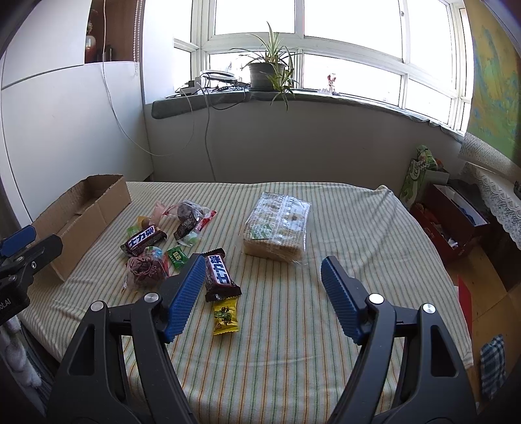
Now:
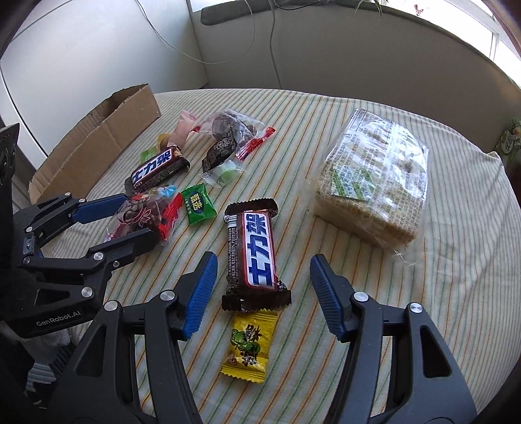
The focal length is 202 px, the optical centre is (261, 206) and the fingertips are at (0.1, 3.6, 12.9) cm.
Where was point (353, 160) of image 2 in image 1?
[259, 221]
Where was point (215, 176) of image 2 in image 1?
[185, 241]
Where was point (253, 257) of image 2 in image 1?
[217, 272]
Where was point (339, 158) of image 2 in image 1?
[252, 221]
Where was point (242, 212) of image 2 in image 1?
[206, 256]
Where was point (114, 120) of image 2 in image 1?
[103, 202]
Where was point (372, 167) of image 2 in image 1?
[270, 222]
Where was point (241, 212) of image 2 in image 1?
[206, 255]
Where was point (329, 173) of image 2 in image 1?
[248, 228]
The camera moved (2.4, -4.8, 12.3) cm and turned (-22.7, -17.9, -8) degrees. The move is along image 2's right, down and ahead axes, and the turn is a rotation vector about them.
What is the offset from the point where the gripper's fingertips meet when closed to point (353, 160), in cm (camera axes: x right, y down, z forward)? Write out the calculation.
Same point in image 1: (259, 221)
Lens distortion: too large to triangulate
Depth ≈ 12.2 cm
Right of the camera ≈ 6.2 cm
Down from the camera ≈ -3.0 cm
From the fingertips = (right, down, depth) − fingertips = (6.2, -3.0, 12.2) − (0.1, 3.6, 12.9) = (6.1, -6.6, -0.7) cm
Between the fingers? no
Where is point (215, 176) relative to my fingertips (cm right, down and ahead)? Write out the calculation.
Same point in image 1: (185, 241)
Lens distortion: too large to triangulate
Depth ≈ 17.0 cm
Right of the camera = (x − centre x) × depth ÷ focal length = (215 − 261) × 17.0 ÷ 202 = -3.9 cm
Down from the camera = (y − centre y) × depth ÷ focal length = (176 − 206) × 17.0 ÷ 202 = -2.5 cm
From the fingertips = (right, down, depth) − fingertips = (-3.9, -2.5, 17.0) − (0.1, 3.6, 12.9) = (-4.0, -6.1, 4.1) cm
Between the fingers? no
